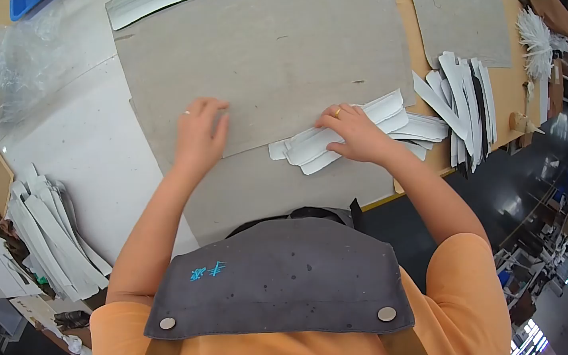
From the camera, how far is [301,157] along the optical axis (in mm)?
459

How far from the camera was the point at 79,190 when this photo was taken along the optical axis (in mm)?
377

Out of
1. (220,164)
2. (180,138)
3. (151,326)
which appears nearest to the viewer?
(151,326)

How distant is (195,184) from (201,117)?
0.309ft

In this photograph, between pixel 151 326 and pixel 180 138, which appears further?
pixel 180 138

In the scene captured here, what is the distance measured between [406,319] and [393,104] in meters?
0.422

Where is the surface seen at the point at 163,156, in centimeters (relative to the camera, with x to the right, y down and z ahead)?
(-21.6, -4.0, 40.6)

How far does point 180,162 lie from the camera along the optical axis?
31.6cm

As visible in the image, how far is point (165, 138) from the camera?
1.296 ft

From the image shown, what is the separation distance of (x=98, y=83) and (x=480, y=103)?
86.9 centimetres

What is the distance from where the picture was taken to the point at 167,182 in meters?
0.306

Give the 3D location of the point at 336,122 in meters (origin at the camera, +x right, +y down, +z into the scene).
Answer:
(0.086, -0.089, 0.388)

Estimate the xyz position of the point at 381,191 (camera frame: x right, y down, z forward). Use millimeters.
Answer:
(222, 30, 528)

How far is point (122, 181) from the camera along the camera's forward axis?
0.402 meters

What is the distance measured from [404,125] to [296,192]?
0.269 meters

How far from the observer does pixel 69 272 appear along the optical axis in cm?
37.3

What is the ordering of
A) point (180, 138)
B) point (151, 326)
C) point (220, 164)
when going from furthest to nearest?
1. point (220, 164)
2. point (180, 138)
3. point (151, 326)

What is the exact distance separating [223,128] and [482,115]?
67.1 cm

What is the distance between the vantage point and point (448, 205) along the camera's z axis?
11.37 inches

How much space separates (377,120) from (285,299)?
394 mm

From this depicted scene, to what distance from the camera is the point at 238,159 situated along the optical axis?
1.466ft

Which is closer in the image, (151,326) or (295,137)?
(151,326)
